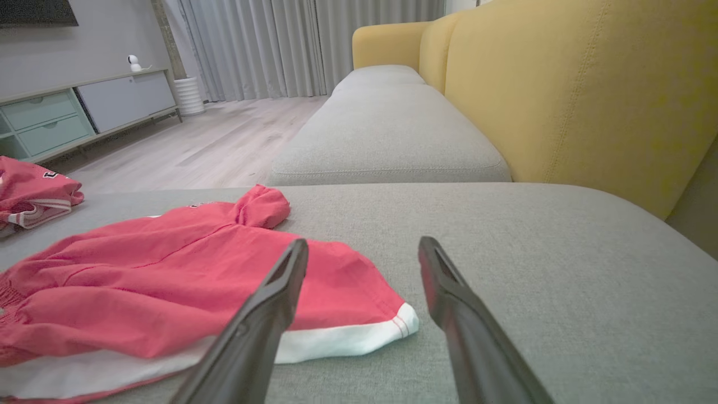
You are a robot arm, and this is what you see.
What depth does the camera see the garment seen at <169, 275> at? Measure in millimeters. 236 mm.
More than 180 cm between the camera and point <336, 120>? No.
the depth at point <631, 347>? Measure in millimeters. 188 mm.
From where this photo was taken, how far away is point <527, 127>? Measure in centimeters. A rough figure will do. 57 cm.
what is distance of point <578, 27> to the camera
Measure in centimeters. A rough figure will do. 43 cm.
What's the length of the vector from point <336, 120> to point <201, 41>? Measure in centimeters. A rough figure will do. 368 cm.
